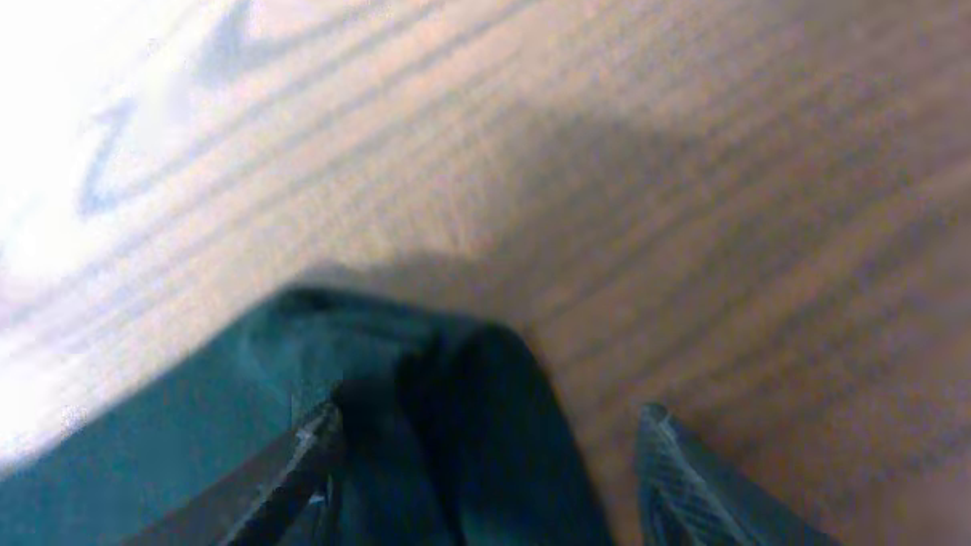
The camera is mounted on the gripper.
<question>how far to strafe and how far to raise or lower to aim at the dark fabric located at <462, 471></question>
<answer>left by 6 mm, then down by 17 mm</answer>
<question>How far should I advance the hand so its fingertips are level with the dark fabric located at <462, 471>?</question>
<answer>around 10 mm</answer>
